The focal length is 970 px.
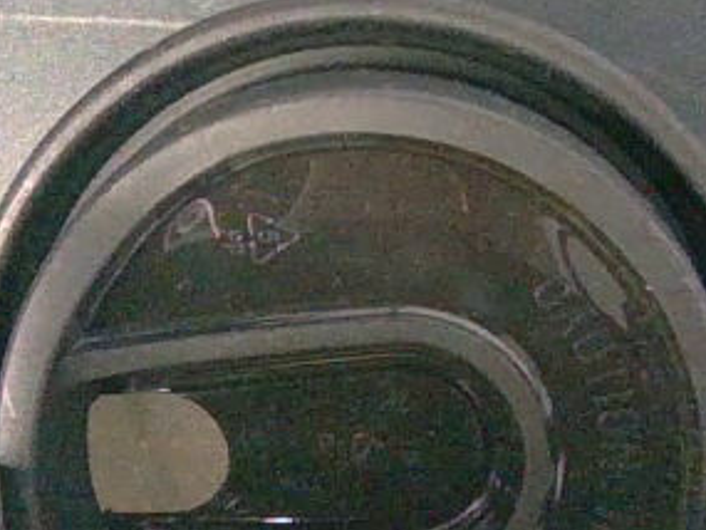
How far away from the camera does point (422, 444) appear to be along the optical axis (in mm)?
91

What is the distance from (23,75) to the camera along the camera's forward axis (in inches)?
7.98

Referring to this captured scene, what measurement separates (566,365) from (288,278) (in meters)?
0.026

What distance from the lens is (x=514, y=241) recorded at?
0.281 feet

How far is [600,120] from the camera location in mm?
93

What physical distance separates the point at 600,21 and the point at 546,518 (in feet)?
0.435

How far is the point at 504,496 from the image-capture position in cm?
9.1

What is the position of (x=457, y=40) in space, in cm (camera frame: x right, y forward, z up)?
(1.0, 9.2, 2.2)

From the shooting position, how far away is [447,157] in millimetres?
84

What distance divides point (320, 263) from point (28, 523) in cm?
3.7

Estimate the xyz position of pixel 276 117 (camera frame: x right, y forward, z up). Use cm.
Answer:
(-0.7, 8.2, 1.3)

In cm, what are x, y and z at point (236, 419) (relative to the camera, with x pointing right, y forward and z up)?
(-1.1, 9.0, -1.4)

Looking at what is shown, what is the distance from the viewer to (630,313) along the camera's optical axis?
86 millimetres

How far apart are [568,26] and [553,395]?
0.415 ft

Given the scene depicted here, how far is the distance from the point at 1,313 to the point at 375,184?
0.131ft

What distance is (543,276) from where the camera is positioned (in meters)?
0.086

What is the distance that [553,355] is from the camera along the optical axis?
0.289 feet
